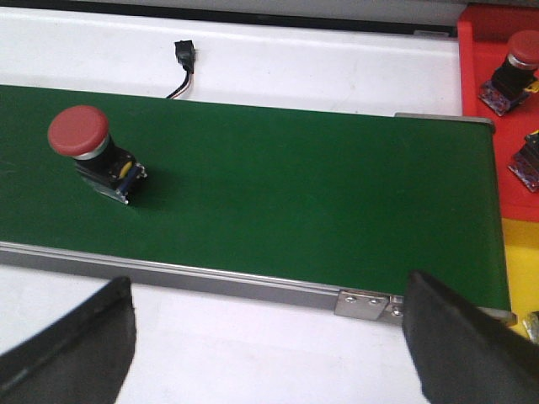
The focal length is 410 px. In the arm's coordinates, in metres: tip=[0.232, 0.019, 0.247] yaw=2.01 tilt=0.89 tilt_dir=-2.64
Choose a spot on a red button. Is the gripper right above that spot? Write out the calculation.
Red button: at (79, 128)
Where the gripper would land: (301, 389)
Offset right in the picture: about -0.126 m
Offset up in the picture: about 0.134 m
Picture right, in the arm's axes = (cos(yaw), sin(yaw)) = (cos(2.01), sin(2.01)) = (-0.425, 0.905)
Picture up, in the arm's axes = (-sin(yaw), cos(yaw)) = (-0.905, -0.425)
Move = offset right * picture right + offset up * picture up = -0.126 * (-0.425, 0.905) + 0.134 * (-0.905, -0.425) = (-0.068, -0.171) m
Target = tip + move = (0.232, 0.019) + (-0.068, -0.171) = (0.164, -0.152) m
Length of the move = sqrt((-0.068)^2 + (-0.171)^2) = 0.184 m
Lined up (within 0.02 m)? 0.184 >= 0.02, so no
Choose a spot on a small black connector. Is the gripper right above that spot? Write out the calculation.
Small black connector: at (184, 46)
Where the gripper would land: (301, 389)
Offset right in the picture: about -0.114 m
Offset up in the picture: about 0.352 m
Picture right, in the arm's axes = (cos(yaw), sin(yaw)) = (cos(2.01), sin(2.01)) = (-0.425, 0.905)
Picture up, in the arm's axes = (-sin(yaw), cos(yaw)) = (-0.905, -0.425)
Move = offset right * picture right + offset up * picture up = -0.114 * (-0.425, 0.905) + 0.352 * (-0.905, -0.425) = (-0.270, -0.253) m
Target = tip + move = (0.232, 0.019) + (-0.270, -0.253) = (-0.038, -0.234) m
Length of the move = sqrt((-0.270)^2 + (-0.253)^2) = 0.370 m
Lined up (within 0.02 m)? 0.370 >= 0.02, so no
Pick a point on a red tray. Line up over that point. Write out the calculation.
Red tray: at (485, 27)
Where the gripper would land: (301, 389)
Offset right in the picture: about 0.212 m
Offset up in the picture: about 0.341 m
Picture right, in the arm's axes = (cos(yaw), sin(yaw)) = (cos(2.01), sin(2.01)) = (-0.425, 0.905)
Picture up, in the arm's axes = (-sin(yaw), cos(yaw)) = (-0.905, -0.425)
Move = offset right * picture right + offset up * picture up = 0.212 * (-0.425, 0.905) + 0.341 * (-0.905, -0.425) = (-0.399, 0.047) m
Target = tip + move = (0.232, 0.019) + (-0.399, 0.047) = (-0.167, 0.066) m
Length of the move = sqrt((-0.399)^2 + 0.047^2) = 0.402 m
Lined up to begin with (within 0.02 m)? 0.402 >= 0.02, so no
